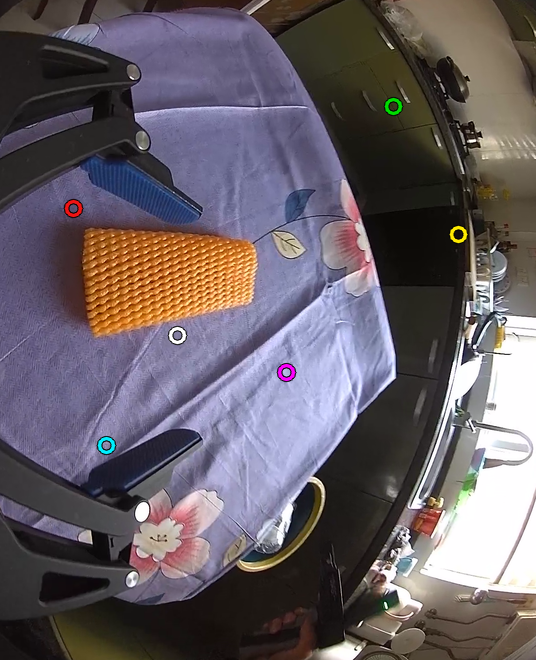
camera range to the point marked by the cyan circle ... 7 inches
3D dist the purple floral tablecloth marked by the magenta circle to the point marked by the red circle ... 10 inches
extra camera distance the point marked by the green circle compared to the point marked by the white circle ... 31 inches
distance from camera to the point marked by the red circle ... 6 inches
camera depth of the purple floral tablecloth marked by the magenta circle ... 12 inches
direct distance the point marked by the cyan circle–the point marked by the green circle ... 69 inches
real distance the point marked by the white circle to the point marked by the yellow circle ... 51 inches
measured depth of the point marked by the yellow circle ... 38 inches
